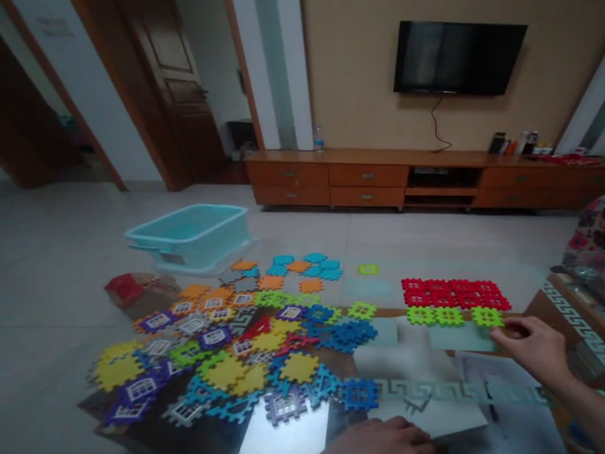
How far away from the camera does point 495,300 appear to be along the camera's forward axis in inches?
19.39

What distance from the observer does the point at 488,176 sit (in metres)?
1.59

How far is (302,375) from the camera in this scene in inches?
16.08

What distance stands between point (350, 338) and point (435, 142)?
6.653 feet

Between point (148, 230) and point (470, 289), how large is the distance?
76.0cm

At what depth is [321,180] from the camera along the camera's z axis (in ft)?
6.22

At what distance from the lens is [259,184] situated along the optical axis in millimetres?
1982

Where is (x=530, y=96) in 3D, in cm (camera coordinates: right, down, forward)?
(151.8, -116.5, 164.8)

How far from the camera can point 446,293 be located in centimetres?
53.7

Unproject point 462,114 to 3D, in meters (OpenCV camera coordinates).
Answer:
(1.098, -1.035, 1.797)

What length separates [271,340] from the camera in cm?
48.6

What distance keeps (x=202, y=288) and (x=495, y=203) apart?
75.09 inches

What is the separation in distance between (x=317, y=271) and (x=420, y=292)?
0.845ft

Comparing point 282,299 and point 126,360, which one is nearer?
point 126,360

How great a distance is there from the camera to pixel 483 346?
419 mm

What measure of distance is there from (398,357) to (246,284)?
0.43 m

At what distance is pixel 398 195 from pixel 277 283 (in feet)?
4.79

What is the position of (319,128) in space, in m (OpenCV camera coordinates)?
(0.133, -0.884, 1.985)

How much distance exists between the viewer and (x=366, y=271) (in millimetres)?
676
